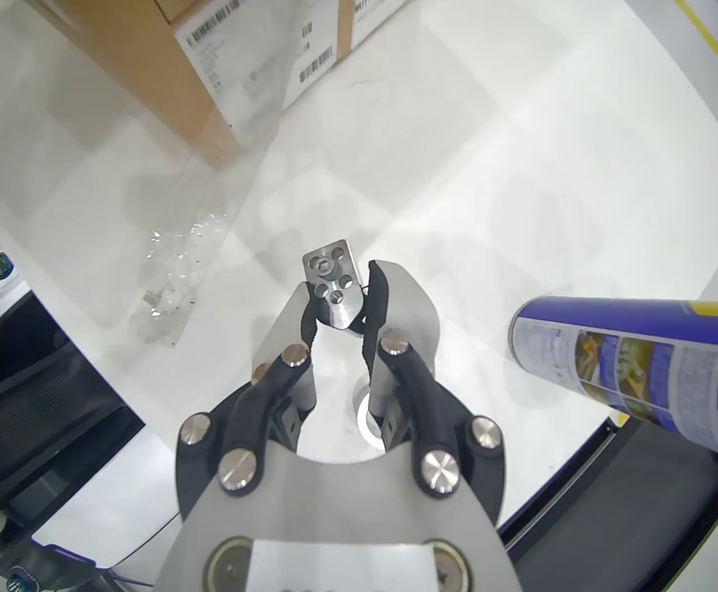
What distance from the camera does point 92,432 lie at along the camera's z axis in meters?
0.475

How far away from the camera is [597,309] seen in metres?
0.148

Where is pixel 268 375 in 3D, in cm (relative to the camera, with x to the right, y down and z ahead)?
(-2.4, 2.8, 8.3)

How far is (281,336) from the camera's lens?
98 millimetres

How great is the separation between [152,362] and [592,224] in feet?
1.241

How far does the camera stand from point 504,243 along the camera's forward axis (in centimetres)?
21.2

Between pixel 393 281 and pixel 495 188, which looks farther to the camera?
pixel 495 188

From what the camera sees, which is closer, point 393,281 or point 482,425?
point 482,425

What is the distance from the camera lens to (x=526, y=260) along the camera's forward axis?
0.212m

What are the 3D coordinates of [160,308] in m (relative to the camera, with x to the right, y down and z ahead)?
(-0.143, 0.018, 0.204)

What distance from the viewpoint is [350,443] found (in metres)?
0.208

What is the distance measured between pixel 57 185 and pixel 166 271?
0.118 meters

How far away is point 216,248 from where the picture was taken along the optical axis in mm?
206

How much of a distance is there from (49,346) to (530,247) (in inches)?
31.26

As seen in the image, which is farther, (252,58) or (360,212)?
(360,212)

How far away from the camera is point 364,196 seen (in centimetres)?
21.0

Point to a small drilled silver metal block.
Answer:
[329, 270]

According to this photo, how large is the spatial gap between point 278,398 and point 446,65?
276 millimetres
